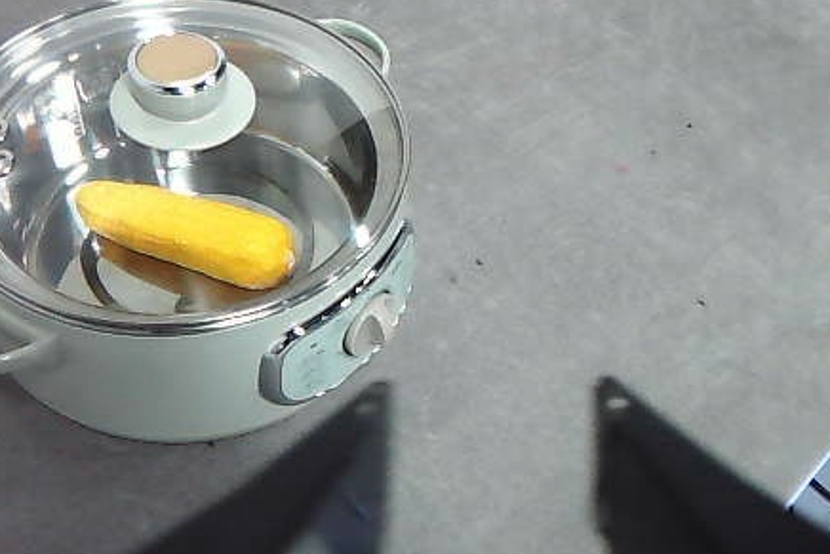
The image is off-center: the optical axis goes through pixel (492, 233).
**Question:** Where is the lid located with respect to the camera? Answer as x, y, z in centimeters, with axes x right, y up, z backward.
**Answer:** -15.2, 6.8, -41.2

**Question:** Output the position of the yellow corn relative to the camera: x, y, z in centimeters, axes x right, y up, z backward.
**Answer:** -17.5, -0.2, -49.3

